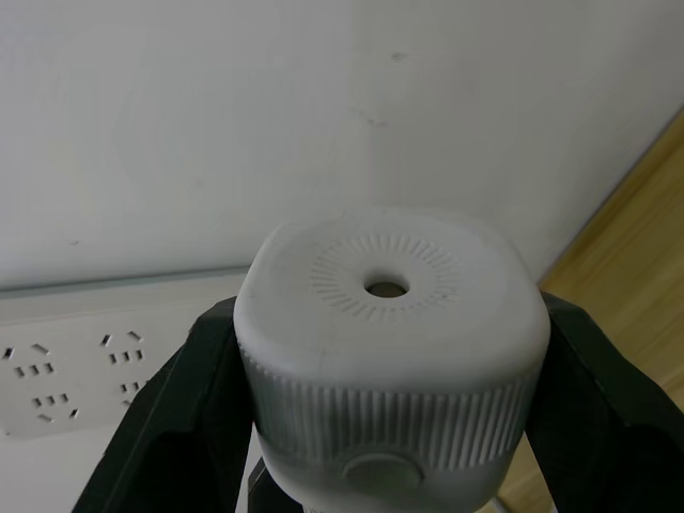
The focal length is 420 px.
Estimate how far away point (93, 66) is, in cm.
14.7
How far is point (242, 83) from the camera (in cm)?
16.4
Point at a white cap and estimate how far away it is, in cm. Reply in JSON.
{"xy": [392, 400], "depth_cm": 6.2}
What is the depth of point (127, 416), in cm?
6.1
